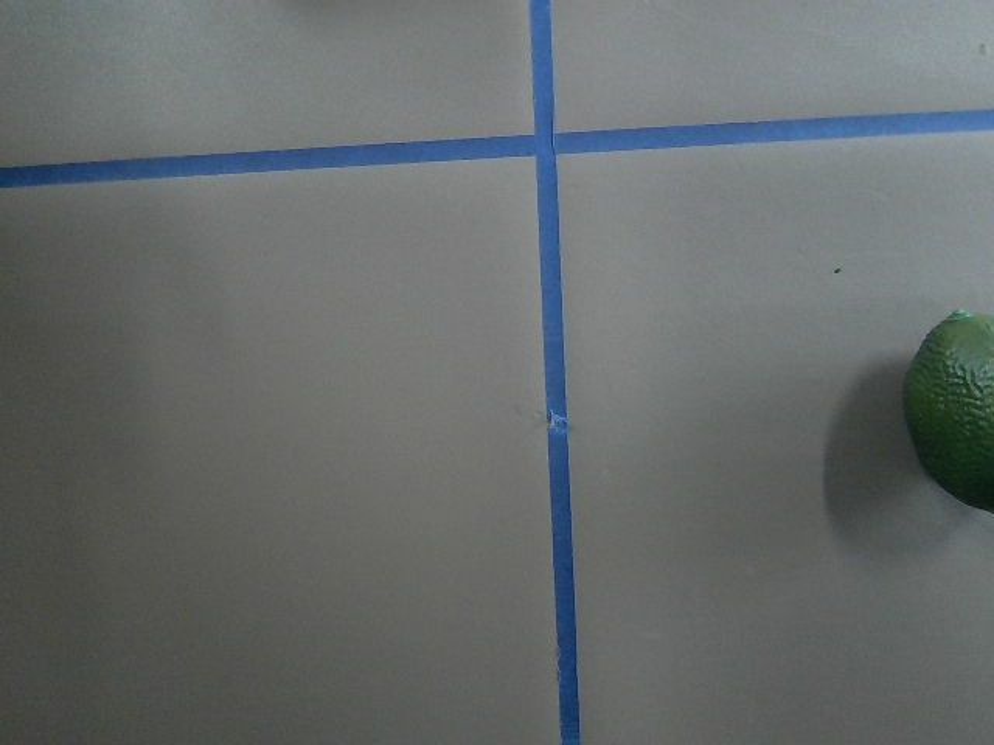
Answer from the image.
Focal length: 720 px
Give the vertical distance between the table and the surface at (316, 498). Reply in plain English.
Its height is 0 millimeters.
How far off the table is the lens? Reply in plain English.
It's 350 millimeters up.
